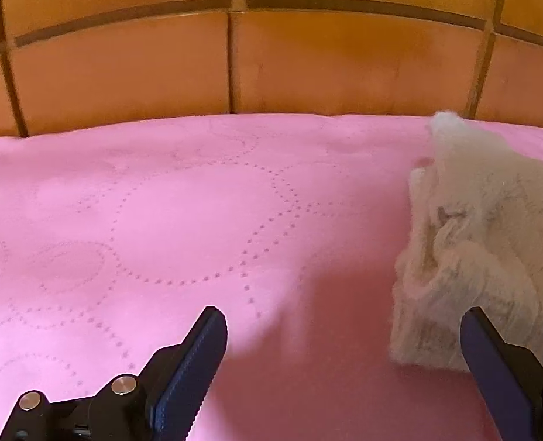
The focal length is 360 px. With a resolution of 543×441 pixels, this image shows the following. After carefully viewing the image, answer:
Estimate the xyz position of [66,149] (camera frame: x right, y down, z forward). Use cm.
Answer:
(-29.5, -9.6, 44.4)

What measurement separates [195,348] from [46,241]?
25.9 cm

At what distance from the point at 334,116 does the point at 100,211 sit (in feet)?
1.146

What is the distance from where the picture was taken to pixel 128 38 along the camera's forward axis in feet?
1.424

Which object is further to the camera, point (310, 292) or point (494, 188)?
point (310, 292)

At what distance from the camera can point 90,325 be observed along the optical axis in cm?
21.2

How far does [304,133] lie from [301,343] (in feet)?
1.048

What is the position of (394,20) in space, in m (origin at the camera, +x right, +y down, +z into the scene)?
(0.158, -0.279, 0.423)

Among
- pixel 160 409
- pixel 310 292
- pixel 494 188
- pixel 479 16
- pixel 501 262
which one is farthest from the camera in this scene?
pixel 479 16

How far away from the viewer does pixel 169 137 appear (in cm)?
45.2

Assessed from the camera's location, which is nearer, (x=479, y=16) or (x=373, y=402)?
(x=373, y=402)

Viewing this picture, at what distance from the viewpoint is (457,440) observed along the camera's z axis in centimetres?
14.2

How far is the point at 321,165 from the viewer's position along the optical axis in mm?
352

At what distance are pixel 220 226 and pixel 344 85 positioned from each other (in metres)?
0.325

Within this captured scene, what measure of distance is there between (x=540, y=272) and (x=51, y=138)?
1.987ft

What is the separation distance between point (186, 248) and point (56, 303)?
0.111 m

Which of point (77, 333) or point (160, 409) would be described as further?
point (77, 333)

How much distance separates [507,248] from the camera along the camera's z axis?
148 mm

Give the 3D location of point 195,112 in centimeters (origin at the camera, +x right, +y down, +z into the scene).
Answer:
(-11.8, -15.9, 51.4)

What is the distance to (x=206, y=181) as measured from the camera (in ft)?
1.086

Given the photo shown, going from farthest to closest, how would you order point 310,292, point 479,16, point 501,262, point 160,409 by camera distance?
point 479,16 → point 310,292 → point 501,262 → point 160,409

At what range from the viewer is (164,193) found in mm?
318

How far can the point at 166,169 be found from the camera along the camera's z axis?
0.356 m
